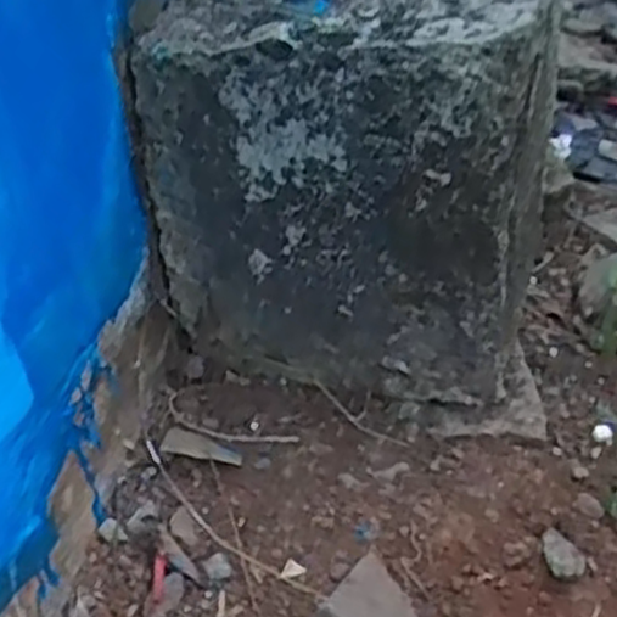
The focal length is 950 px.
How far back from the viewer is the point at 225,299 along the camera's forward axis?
786 millimetres

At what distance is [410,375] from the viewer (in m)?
0.75

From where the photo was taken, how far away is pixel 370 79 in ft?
2.04

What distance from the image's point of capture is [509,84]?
2.040 feet

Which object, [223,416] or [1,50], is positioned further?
[223,416]

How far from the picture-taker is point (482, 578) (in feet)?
2.21

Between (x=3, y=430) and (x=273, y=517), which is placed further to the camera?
(x=273, y=517)

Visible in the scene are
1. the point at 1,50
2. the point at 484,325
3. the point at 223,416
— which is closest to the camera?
the point at 1,50

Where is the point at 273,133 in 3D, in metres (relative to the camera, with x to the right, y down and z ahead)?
(-0.025, -0.125, 0.673)

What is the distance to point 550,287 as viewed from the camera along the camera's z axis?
93.7cm

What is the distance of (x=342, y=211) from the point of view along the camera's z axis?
2.270 feet

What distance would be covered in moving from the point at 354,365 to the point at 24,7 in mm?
373

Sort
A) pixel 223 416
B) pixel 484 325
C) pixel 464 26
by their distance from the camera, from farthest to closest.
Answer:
pixel 223 416 → pixel 484 325 → pixel 464 26

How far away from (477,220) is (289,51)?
0.17 metres

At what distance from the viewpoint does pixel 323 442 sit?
2.468 feet

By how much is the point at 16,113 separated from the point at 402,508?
15.07 inches

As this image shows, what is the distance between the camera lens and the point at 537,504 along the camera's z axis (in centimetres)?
71.5

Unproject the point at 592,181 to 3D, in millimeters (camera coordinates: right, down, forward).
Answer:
(315, -141, 1051)

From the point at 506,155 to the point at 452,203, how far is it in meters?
0.05

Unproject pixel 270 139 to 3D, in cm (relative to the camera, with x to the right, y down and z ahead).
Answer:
(-2.7, -12.1, 67.7)

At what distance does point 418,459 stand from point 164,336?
0.774 ft

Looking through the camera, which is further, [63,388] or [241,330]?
[241,330]

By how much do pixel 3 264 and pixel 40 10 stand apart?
160 mm
